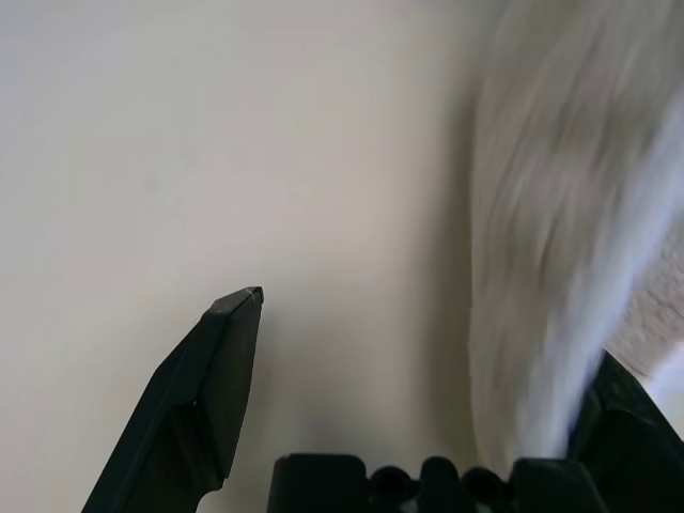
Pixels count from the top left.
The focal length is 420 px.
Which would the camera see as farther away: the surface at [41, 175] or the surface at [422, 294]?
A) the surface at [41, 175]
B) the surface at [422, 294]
A
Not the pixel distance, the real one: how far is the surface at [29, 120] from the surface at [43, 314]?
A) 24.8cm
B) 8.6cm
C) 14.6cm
C
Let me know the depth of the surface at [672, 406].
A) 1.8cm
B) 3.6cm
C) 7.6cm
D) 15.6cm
D
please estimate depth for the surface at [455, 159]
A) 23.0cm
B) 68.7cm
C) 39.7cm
A
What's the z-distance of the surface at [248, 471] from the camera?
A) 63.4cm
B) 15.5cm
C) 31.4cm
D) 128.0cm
B
